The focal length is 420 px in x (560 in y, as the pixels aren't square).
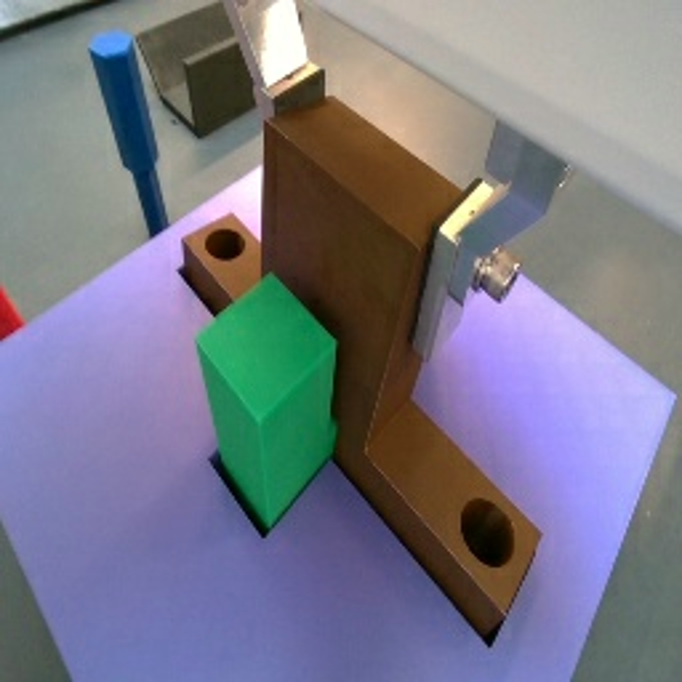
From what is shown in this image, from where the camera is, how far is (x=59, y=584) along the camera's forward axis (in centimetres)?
14.0

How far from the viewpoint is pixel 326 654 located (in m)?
0.14

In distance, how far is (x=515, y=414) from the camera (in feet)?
0.60

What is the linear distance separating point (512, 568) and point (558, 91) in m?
0.12

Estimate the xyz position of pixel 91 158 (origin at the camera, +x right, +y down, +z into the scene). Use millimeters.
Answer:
(-196, -113, 336)

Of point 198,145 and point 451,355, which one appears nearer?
point 451,355

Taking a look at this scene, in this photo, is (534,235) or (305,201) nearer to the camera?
(305,201)

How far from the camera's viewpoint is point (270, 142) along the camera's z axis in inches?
5.33

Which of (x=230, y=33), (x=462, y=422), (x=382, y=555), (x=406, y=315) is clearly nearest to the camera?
(x=406, y=315)

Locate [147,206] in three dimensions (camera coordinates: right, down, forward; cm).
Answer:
(-12.4, -6.9, 27.8)

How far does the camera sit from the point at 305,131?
13.3 cm

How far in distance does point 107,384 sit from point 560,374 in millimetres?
203

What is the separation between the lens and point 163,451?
0.539ft

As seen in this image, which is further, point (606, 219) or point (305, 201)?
point (606, 219)

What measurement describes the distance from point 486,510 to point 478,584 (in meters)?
0.03

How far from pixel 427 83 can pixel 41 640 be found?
1.447ft

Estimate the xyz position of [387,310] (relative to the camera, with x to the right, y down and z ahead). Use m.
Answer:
(0.016, -0.007, 0.123)

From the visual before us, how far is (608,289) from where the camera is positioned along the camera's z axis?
11.79 inches

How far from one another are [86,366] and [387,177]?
0.14m

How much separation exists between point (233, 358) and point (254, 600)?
0.07 metres

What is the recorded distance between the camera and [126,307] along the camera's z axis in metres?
0.20

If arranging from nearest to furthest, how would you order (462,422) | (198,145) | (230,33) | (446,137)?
(462,422) → (198,145) → (446,137) → (230,33)

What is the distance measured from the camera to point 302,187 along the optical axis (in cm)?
13.2
